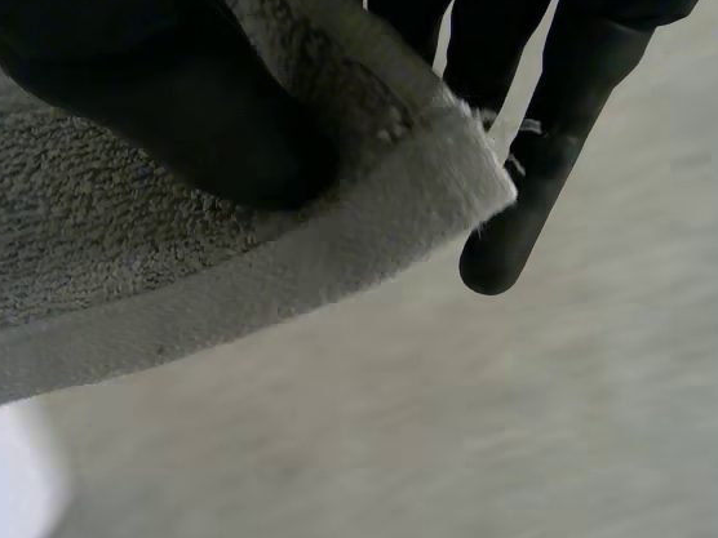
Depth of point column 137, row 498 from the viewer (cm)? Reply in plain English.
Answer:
Judging by eye, point column 137, row 498 is 61.6 centimeters from the camera.
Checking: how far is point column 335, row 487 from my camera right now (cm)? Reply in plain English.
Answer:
From the lens, point column 335, row 487 is about 64.2 centimeters away.
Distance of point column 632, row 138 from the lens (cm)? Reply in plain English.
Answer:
Point column 632, row 138 has a depth from the camera of 60.3 centimeters.
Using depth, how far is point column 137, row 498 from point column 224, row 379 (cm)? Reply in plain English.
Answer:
Point column 137, row 498 and point column 224, row 379 are 19.4 centimeters apart.
